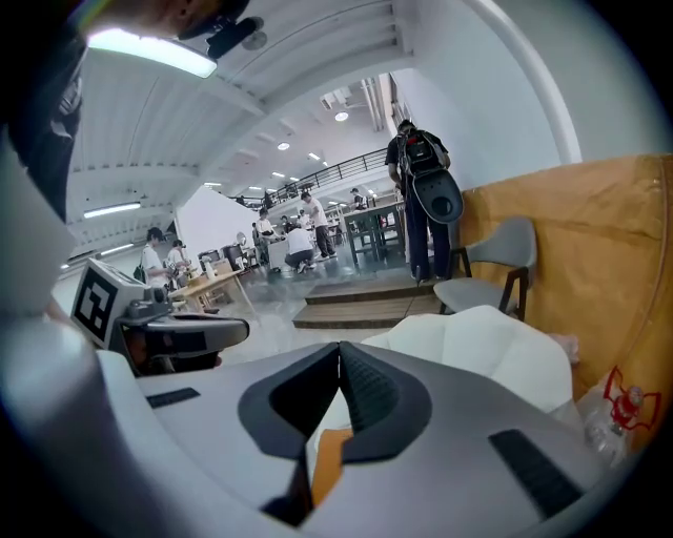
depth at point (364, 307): 154 cm
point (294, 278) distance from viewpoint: 263 cm
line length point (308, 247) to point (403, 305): 196 cm
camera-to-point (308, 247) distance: 283 cm
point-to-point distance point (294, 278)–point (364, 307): 149 cm
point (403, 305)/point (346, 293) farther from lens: point (346, 293)
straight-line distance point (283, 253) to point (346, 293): 206 cm
